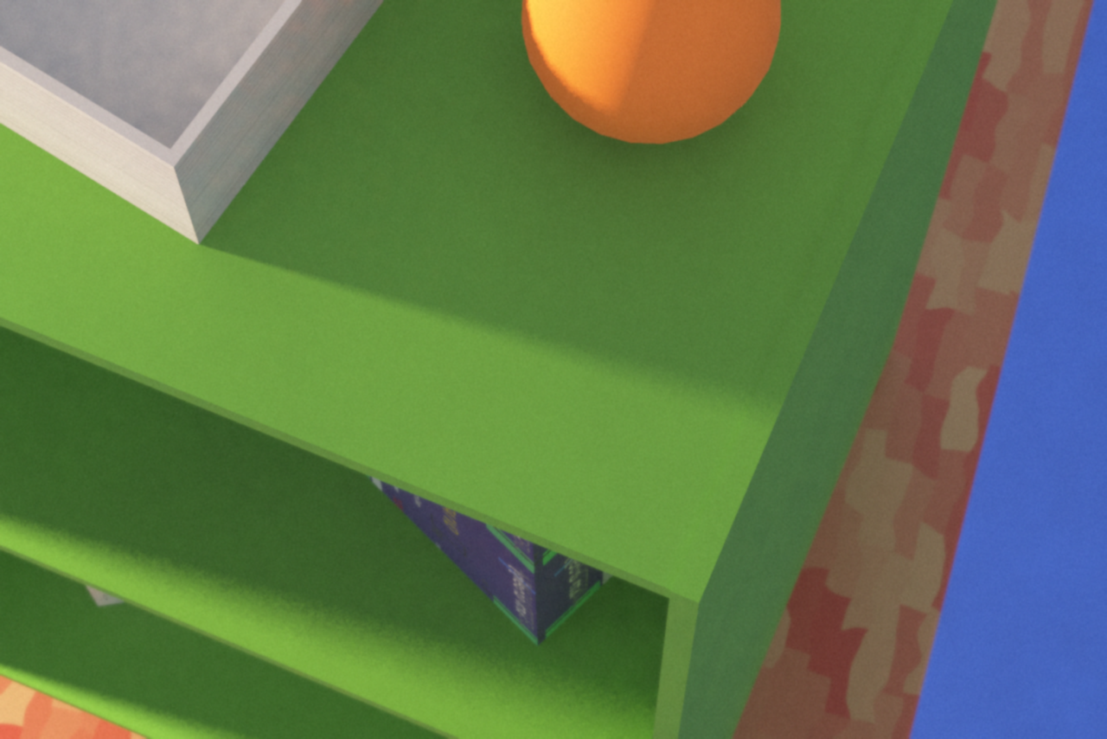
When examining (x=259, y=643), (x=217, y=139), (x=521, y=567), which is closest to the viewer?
(x=217, y=139)

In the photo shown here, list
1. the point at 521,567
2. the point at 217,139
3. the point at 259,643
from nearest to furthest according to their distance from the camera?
the point at 217,139, the point at 521,567, the point at 259,643

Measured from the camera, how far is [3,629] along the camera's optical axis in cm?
115.9

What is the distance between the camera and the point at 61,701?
115.2cm

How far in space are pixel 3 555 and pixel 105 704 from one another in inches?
3.23

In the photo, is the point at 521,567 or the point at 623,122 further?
the point at 521,567

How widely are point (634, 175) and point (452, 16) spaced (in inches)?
2.49

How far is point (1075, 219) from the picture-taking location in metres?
2.032

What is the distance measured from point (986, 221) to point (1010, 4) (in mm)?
113

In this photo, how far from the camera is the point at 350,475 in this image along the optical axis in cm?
90.8

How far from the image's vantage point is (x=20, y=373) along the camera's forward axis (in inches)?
36.32

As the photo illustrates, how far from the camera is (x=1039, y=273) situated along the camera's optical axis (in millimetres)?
2017

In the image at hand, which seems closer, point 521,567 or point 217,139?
point 217,139

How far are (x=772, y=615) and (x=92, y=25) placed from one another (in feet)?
1.570

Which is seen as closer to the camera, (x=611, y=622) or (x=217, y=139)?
(x=217, y=139)

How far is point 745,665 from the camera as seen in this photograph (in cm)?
100.3

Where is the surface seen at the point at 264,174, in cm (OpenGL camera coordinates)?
(-7.1, 4.8, -66.2)

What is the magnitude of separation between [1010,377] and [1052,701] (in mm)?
245

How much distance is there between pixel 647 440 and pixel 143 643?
0.565 metres

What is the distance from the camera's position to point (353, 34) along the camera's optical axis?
673 millimetres

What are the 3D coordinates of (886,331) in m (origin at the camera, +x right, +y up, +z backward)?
(0.133, 0.015, -1.075)

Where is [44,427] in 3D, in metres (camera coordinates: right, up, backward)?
(-0.173, -0.020, -0.915)

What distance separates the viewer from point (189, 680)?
3.773 ft
